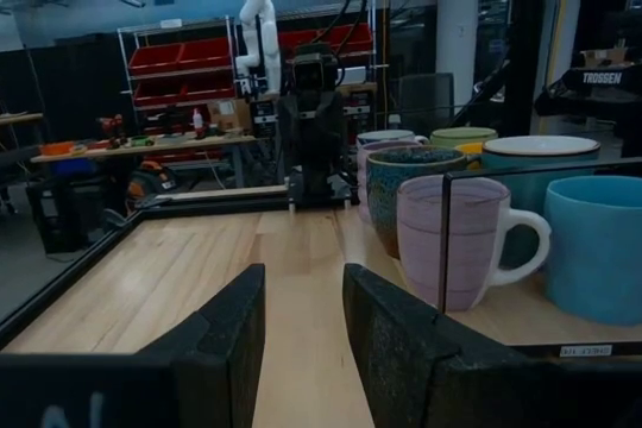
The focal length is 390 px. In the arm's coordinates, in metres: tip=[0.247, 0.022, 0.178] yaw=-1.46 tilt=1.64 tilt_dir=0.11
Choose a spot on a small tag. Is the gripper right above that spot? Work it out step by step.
Small tag: at (581, 350)
Where the gripper would land: below the picture
Error right in the picture ≈ 0.206 m
Error up in the picture ≈ 0.150 m
Picture right, in the arm's axes = (cos(yaw), sin(yaw)) = (cos(-1.46), sin(-1.46)) = (0.111, -0.994)
Picture up, in the arm's axes = (-sin(yaw), cos(yaw)) = (0.994, 0.111)
Move = error right × picture right + error up × picture up = 0.206 × (0.111, -0.994) + 0.150 × (0.994, 0.111) = (0.172, -0.188) m
Goal = tip + move = (0.247, 0.022) + (0.172, -0.188) = (0.419, -0.166) m
Distance to move = √(0.172² + (-0.188)²) = 0.255 m
Lined up (within 0.02 m)? 0.255 ≥ 0.02, so no
